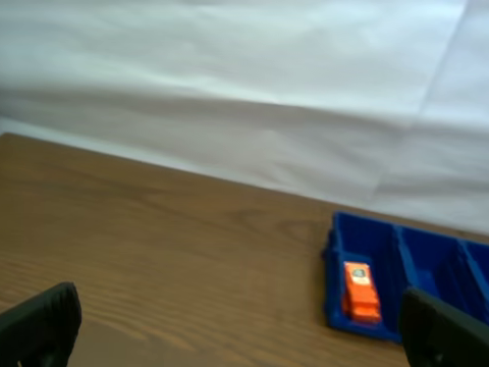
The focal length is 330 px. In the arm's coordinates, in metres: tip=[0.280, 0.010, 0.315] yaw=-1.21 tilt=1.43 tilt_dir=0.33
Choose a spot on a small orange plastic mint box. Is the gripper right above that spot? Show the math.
Small orange plastic mint box: at (360, 304)
Going straight down, the gripper lands: below the picture
Error right in the picture ≈ 0.205 m
Error up in the picture ≈ 0.221 m
Picture right, in the arm's axes = (cos(yaw), sin(yaw)) = (cos(-1.21), sin(-1.21)) = (0.353, -0.936)
Picture up, in the arm's axes = (-sin(yaw), cos(yaw)) = (0.936, 0.353)
Move = error right × picture right + error up × picture up = 0.205 × (0.353, -0.936) + 0.221 × (0.936, 0.353) = (0.279, -0.114) m
Goal = tip + move = (0.280, 0.010) + (0.279, -0.114) = (0.559, -0.104) m
Distance to move = √(0.279² + (-0.114)²) = 0.301 m
Lined up (within 0.02 m)? 0.301 ≥ 0.02, so no
